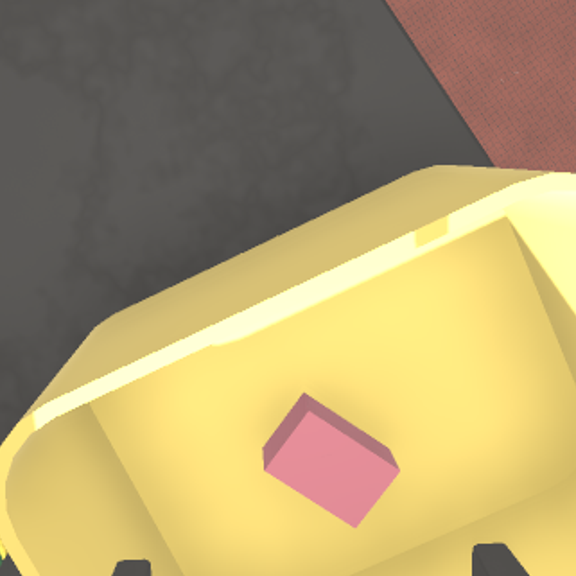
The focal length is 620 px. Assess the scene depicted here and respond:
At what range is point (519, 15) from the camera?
83.7 cm

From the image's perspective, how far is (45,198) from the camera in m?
0.226

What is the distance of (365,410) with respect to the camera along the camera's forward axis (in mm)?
252

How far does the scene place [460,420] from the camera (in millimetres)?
256

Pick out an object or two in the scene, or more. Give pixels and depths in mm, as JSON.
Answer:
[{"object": "block", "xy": [329, 460], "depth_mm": 236}, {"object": "bin", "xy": [490, 429], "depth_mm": 258}]
